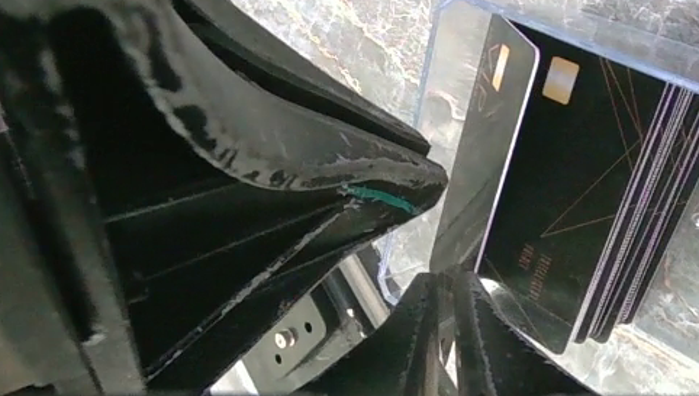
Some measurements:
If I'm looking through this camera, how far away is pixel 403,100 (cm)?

Looks like 26.4 centimetres.

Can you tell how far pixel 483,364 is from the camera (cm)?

Roughly 8.8 centimetres from the viewpoint.

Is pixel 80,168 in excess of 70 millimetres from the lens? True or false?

false

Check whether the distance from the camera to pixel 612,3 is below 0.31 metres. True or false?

true

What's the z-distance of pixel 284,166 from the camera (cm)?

Close to 7.8 centimetres.

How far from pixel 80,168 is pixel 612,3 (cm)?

About 17.9 centimetres.

